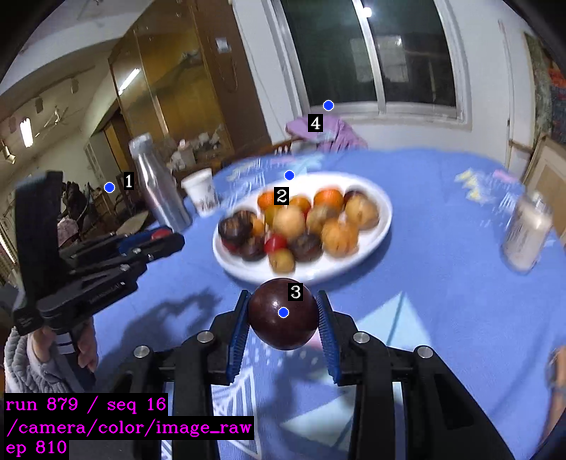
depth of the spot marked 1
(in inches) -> 128.2 in
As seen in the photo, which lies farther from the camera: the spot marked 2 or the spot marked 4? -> the spot marked 4
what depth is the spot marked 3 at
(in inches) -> 3.9 in
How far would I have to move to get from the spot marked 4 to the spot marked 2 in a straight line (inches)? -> 45.2 in
